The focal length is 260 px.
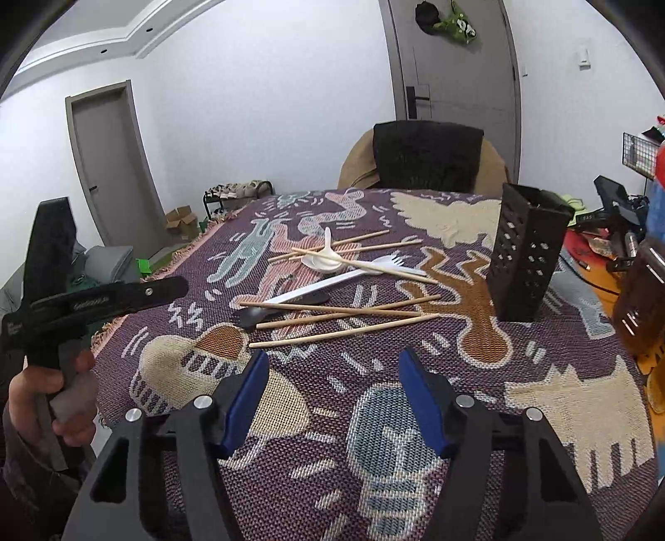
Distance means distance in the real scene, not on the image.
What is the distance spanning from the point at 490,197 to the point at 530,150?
1.23 meters

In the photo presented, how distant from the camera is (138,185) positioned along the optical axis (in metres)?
1.95

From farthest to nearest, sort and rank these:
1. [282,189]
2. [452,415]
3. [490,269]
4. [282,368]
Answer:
[282,189] → [490,269] → [282,368] → [452,415]

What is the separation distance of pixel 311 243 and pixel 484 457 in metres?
0.37

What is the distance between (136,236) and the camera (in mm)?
2071

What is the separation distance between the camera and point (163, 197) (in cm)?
222.8

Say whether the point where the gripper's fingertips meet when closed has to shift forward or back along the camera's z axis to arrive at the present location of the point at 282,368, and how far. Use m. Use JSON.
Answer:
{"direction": "forward", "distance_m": 0.085}

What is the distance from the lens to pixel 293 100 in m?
1.47

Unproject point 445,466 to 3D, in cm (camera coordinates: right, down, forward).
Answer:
(7.7, 12.2, 12.9)

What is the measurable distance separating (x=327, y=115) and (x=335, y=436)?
185.8 centimetres

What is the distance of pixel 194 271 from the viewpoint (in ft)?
1.25

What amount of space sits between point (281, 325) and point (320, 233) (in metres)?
0.21

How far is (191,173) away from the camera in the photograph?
80.74 inches

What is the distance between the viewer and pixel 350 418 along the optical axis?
17.2 cm

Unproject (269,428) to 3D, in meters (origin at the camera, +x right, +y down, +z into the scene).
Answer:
(-0.048, 0.110, 0.171)

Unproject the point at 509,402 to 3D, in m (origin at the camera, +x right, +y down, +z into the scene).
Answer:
(0.141, 0.093, 0.151)

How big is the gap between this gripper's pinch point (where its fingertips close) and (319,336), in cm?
10.7

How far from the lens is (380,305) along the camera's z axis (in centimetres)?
26.0

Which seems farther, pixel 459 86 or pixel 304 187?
pixel 304 187

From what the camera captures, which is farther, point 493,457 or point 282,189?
point 282,189

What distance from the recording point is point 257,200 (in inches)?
25.39

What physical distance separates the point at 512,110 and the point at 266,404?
1980 mm

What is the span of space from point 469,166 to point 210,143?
6.986 ft

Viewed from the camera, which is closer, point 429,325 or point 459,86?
point 429,325

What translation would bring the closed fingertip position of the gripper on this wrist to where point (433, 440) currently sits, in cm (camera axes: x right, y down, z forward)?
(3.2, 1.5, -6.1)

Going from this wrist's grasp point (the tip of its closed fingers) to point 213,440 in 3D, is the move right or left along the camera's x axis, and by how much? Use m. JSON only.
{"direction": "left", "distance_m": 0.037}

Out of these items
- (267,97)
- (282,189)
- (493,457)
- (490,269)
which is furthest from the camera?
(282,189)
